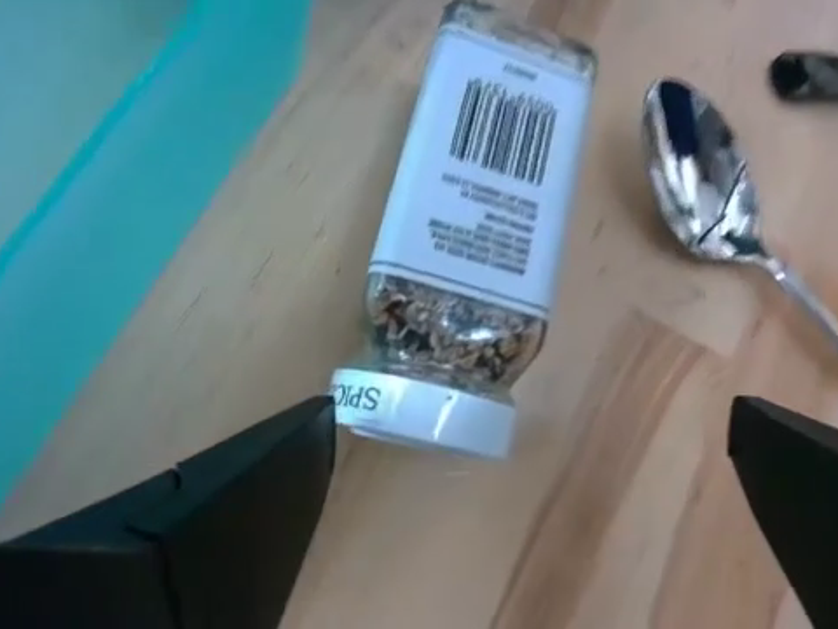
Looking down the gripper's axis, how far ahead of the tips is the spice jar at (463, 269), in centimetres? 2.1
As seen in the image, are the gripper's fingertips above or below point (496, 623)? above
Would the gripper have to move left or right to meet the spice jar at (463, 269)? left
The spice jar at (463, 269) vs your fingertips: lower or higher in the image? higher
